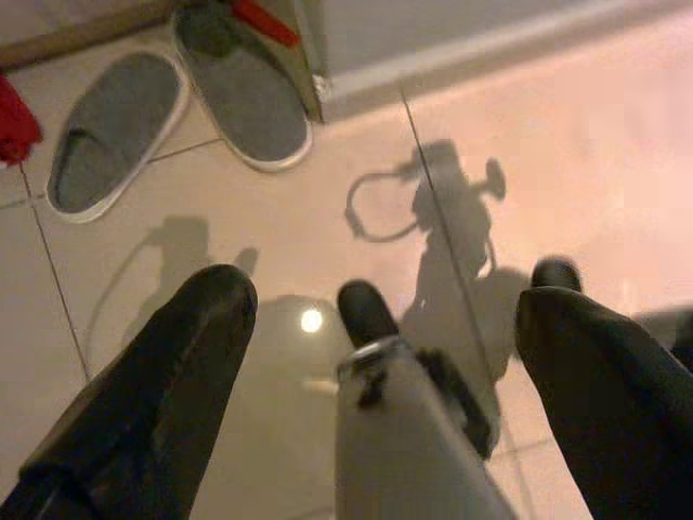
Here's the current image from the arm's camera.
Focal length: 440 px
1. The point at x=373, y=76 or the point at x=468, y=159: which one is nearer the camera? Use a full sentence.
For the point at x=373, y=76 versus the point at x=468, y=159, closer to the camera is the point at x=373, y=76.
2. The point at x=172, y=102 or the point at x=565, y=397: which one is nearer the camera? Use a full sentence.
For the point at x=172, y=102 versus the point at x=565, y=397, closer to the camera is the point at x=565, y=397.
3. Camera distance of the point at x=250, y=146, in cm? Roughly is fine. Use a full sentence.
The point at x=250, y=146 has a depth from the camera of 58 cm.
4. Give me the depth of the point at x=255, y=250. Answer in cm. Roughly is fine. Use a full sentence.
The image puts the point at x=255, y=250 at a depth of 60 cm.
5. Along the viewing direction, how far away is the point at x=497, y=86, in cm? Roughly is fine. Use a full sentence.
Looking through the camera, the point at x=497, y=86 is about 60 cm away.
